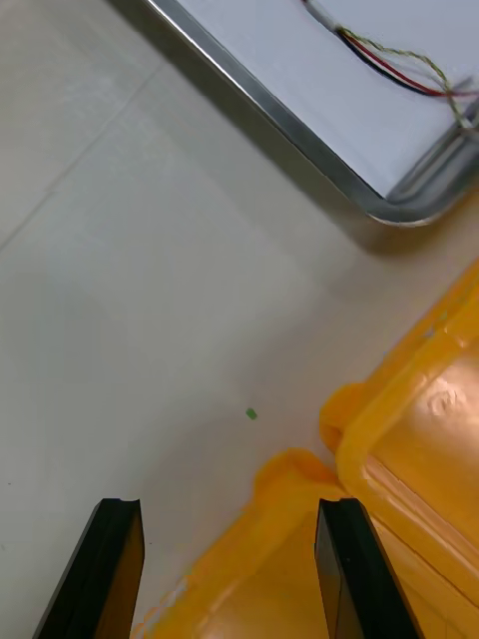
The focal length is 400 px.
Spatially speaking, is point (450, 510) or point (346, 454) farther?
point (450, 510)

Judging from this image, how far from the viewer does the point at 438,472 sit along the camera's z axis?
10.34 inches

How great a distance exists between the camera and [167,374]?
256 mm

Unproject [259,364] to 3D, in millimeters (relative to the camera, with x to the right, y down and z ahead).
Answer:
(19, 30, 257)

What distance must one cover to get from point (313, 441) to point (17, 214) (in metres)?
0.24

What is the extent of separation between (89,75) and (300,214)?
0.16 metres

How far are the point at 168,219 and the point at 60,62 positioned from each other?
11.7 centimetres

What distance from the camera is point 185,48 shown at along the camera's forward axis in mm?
246

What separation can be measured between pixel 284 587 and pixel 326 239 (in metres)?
0.24

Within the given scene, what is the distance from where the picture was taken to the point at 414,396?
19.3 cm

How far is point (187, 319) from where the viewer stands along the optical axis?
0.834 ft

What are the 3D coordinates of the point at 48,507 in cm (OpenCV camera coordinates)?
(-12.1, 12.5, 25.9)

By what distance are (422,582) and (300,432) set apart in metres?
0.10

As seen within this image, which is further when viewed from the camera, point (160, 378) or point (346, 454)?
point (160, 378)

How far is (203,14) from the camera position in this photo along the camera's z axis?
24.5 centimetres

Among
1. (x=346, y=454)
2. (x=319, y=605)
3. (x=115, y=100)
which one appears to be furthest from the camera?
(x=319, y=605)

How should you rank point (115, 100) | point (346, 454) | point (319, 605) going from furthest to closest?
1. point (319, 605)
2. point (115, 100)
3. point (346, 454)

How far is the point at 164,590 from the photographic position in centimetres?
26.5

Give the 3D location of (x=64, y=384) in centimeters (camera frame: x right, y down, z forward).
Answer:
(-10.8, 4.3, 25.5)

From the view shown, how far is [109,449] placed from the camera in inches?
10.18

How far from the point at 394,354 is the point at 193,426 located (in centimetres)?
13.6

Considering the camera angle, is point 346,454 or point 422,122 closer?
point 346,454

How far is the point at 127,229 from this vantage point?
0.25 m
